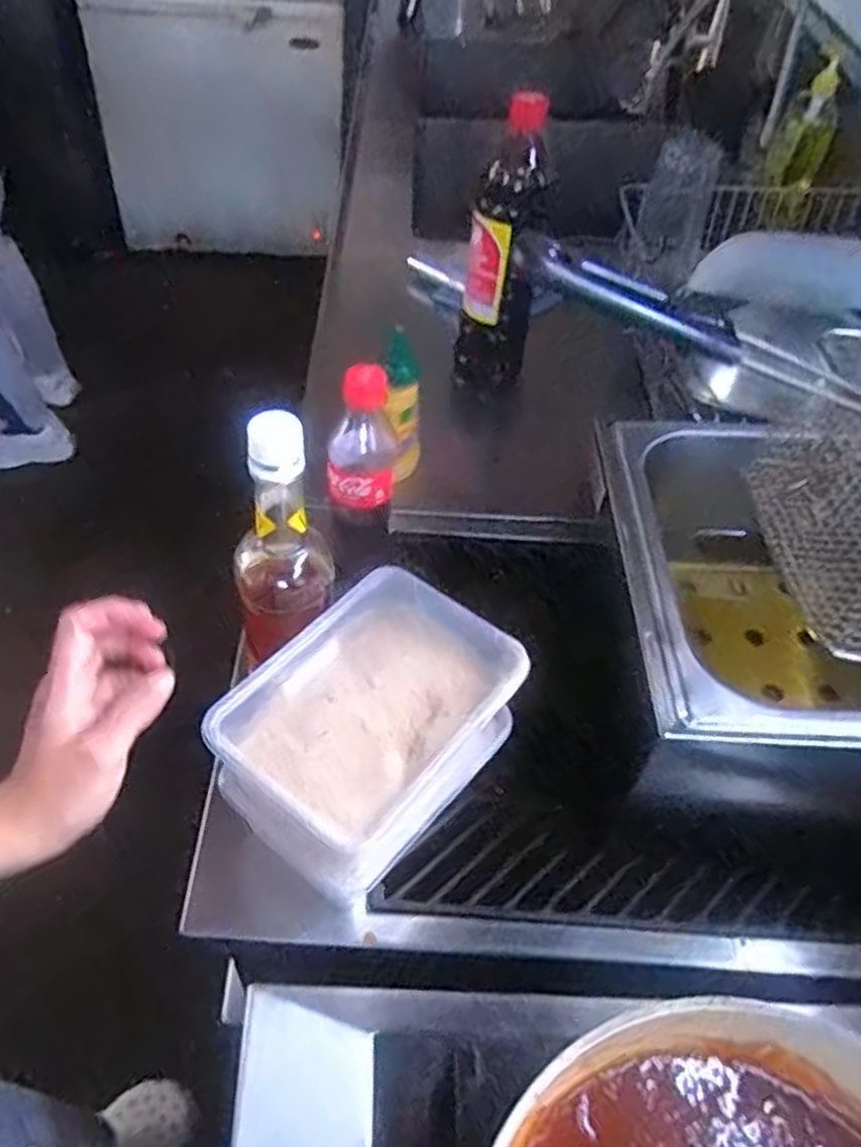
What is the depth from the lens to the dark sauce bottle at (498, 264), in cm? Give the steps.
Edges: (529, 89), (480, 397)
Real span parallel to the image plane ≈ 32.5 cm
Span in pixels = √((529 - 480)² + (397 - 89)²) = 312 px
Focal length ≈ 790 px
Distance = focal length × real span / span in pixels = 790 × 32.5 / 312 = 82.3 cm
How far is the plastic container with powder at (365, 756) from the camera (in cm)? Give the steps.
Edges: (466, 607), (257, 836)
Real span parallel to the image plane ≈ 18.8 cm
Span in pixels = √((466 - 257)² + (836 - 607)²) = 310 px
Distance = focal length × real span / span in pixels = 790 × 18.8 / 310 = 47.9 cm
